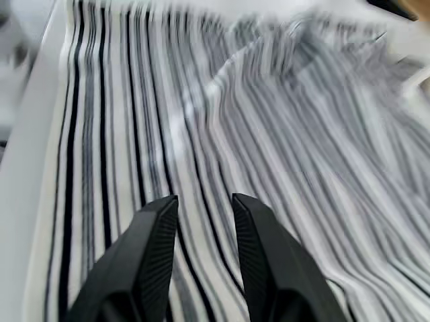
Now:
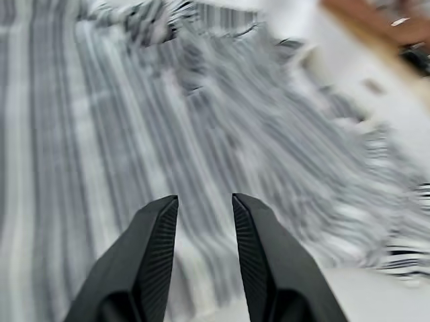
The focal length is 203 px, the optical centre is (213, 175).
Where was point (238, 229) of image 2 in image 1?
on the gripper
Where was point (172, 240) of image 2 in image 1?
on the gripper
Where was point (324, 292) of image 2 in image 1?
on the gripper
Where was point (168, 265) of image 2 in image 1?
on the gripper
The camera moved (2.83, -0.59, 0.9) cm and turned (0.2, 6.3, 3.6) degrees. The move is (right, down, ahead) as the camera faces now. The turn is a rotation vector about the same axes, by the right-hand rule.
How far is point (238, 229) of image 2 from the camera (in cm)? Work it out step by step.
Match in image 1: it moves with the camera, so can't triangulate
Depth by eye ~ 9.3 cm
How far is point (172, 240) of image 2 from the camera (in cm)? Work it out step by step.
Match in image 1: it moves with the camera, so can't triangulate
Depth by eye ~ 8.6 cm
